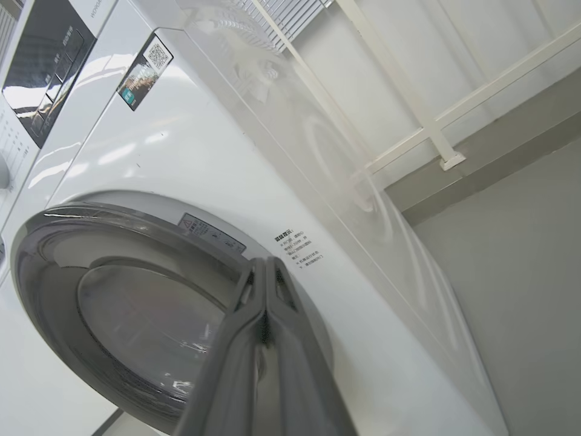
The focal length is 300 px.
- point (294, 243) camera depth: 32.0 cm
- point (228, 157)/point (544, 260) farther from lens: Point (544, 260)
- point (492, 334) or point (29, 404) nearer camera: Point (492, 334)
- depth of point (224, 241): 31.4 cm
